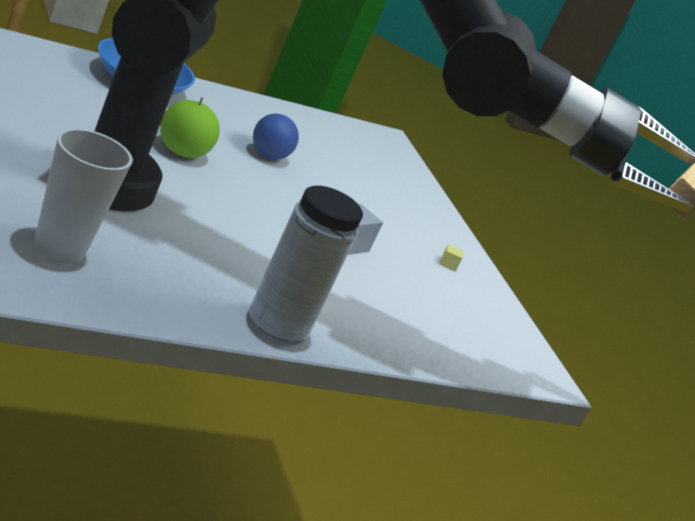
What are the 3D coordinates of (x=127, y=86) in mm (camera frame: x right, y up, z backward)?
(-220, 174, -1317)

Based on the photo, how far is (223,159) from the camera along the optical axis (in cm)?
157.4

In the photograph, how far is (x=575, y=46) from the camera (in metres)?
4.21

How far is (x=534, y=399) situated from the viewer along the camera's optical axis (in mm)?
1389

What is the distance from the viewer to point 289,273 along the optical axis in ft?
4.07

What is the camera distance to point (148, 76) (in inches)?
51.52

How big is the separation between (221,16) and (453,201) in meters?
1.04

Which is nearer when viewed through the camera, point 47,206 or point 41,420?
point 47,206

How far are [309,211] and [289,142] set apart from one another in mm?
397

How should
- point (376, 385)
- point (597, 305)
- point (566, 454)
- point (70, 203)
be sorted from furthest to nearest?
1. point (597, 305)
2. point (566, 454)
3. point (376, 385)
4. point (70, 203)

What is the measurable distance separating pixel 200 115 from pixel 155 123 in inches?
6.26

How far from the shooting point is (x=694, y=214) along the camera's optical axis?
4328mm

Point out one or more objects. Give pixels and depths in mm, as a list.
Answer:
- block [452,258]: 1562 mm
- ball [275,136]: 1592 mm

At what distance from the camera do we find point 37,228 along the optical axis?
48.66 inches

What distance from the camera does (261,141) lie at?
5.243 feet

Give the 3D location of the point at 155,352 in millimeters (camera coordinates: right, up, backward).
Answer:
(-175, -84, -1201)

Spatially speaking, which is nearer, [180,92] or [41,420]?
[180,92]

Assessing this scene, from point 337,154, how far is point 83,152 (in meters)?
0.54
